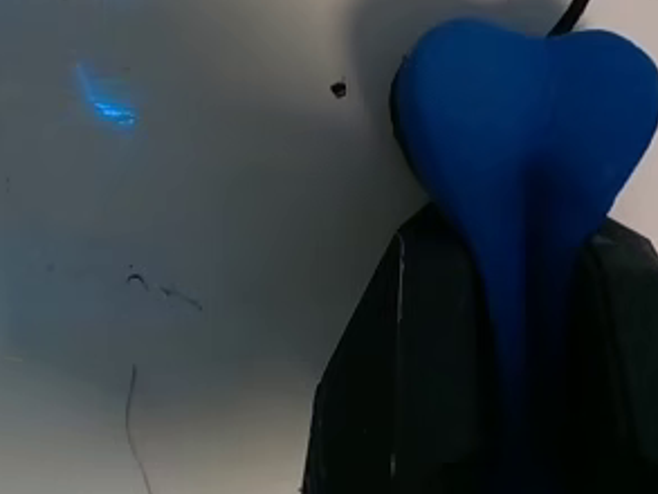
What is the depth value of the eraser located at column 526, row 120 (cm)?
Along the camera's viewing axis, the eraser located at column 526, row 120 is 11.0 centimeters out.

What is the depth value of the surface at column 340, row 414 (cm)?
Along the camera's viewing axis, the surface at column 340, row 414 is 8.8 centimeters out.

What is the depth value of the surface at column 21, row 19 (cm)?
Along the camera's viewing axis, the surface at column 21, row 19 is 12.5 centimeters out.

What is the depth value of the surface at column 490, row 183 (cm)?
Along the camera's viewing axis, the surface at column 490, row 183 is 11.0 centimeters out.

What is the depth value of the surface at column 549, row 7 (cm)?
Along the camera's viewing axis, the surface at column 549, row 7 is 14.0 centimeters out.

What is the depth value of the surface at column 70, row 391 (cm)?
Along the camera's viewing axis, the surface at column 70, row 391 is 14.0 centimeters out.

